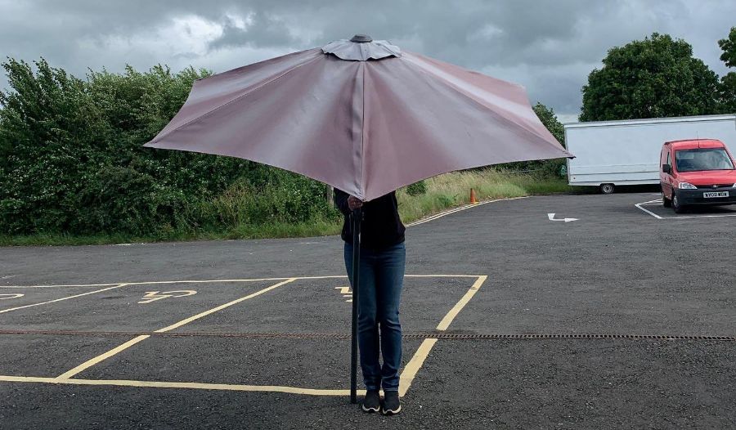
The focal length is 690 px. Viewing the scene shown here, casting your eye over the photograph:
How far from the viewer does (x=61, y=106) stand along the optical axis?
20.2 meters

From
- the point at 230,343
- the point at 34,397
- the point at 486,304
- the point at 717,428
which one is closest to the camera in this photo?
the point at 717,428

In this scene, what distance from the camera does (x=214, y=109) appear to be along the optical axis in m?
3.69

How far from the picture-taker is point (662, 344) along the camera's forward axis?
584cm

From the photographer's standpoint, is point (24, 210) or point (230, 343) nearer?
point (230, 343)

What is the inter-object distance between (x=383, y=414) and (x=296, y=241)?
12.4m

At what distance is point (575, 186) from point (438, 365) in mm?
31707

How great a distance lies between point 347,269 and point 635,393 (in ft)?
6.94

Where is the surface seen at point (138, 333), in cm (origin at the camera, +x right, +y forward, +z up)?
(-233, 701, -120)

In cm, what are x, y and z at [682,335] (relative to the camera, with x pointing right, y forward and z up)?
(279, 612, -107)

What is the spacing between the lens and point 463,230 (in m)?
17.0

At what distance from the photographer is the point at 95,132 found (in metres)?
19.9

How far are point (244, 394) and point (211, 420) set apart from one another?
52 centimetres

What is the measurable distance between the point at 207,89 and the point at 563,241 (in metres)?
10.7

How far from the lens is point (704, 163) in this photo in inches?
764

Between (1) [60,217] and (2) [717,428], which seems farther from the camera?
(1) [60,217]

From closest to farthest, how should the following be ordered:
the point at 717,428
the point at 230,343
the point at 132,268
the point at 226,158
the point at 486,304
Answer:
the point at 717,428 → the point at 230,343 → the point at 486,304 → the point at 132,268 → the point at 226,158

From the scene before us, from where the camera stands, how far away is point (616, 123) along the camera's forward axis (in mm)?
30391

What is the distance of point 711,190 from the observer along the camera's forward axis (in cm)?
1808

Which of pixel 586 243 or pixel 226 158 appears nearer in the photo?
pixel 586 243

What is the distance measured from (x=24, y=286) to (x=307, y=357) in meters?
7.70

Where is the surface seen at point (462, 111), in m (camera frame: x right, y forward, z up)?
(0.48, 3.49, 0.52)

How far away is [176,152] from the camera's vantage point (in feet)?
63.5
